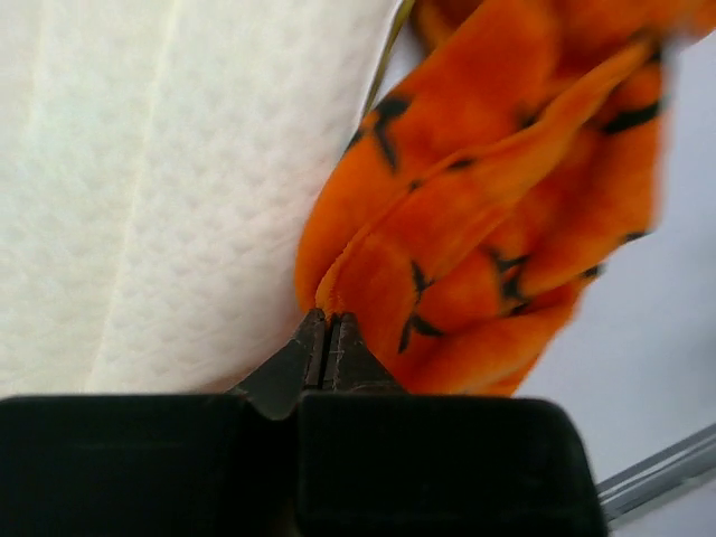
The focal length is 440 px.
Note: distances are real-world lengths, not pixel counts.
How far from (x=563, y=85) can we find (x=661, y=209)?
0.593 feet

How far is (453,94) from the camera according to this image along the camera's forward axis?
19.5cm

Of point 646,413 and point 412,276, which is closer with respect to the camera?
point 412,276

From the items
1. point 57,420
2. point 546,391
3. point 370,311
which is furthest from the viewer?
point 546,391

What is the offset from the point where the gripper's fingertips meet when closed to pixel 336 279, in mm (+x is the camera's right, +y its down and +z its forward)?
(0, -14, 25)

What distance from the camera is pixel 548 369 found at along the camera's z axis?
329 millimetres

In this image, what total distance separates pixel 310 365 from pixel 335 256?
0.318ft

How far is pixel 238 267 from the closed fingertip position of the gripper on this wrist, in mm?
71

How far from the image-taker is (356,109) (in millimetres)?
206

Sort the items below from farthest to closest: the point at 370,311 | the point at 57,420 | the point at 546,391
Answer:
1. the point at 546,391
2. the point at 370,311
3. the point at 57,420

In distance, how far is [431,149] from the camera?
0.635 feet

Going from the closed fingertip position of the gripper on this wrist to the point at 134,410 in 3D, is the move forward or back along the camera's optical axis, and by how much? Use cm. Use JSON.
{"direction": "back", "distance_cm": 11.5}

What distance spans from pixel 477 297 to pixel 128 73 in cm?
19.7

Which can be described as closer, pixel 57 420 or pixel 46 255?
pixel 57 420

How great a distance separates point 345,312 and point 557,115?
13.7cm

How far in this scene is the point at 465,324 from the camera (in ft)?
0.747

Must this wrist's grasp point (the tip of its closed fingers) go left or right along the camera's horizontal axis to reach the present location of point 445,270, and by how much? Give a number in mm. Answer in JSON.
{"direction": "right", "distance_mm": 51}

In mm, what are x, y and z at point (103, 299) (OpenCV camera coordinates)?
(-116, 12, 205)

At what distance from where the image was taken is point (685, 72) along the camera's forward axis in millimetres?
306

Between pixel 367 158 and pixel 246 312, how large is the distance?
0.090 m

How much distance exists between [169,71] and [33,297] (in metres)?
0.120

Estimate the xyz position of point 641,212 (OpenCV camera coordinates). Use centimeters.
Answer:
(14.6, -3.0, 21.7)

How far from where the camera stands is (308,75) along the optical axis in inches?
7.52

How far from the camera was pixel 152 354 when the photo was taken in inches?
8.07

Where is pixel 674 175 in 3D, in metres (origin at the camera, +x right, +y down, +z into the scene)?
(0.237, -0.071, 0.317)

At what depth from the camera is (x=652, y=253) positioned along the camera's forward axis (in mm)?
325

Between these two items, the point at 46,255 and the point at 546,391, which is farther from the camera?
the point at 546,391
